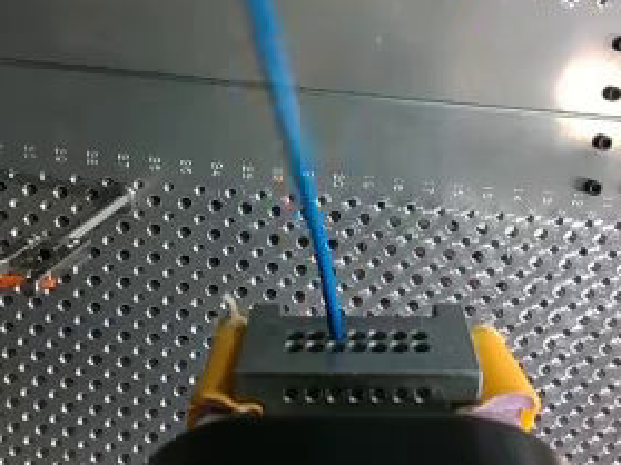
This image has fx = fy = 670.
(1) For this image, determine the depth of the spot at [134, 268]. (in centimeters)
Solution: Approximately 46.3 centimeters.
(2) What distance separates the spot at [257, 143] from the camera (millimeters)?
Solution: Approximately 436 millimeters.
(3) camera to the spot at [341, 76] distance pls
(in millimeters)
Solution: Approximately 422 millimeters.
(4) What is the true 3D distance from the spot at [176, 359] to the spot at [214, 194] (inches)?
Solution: Approximately 4.9 inches.
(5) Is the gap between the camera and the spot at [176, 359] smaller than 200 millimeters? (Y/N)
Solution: N.
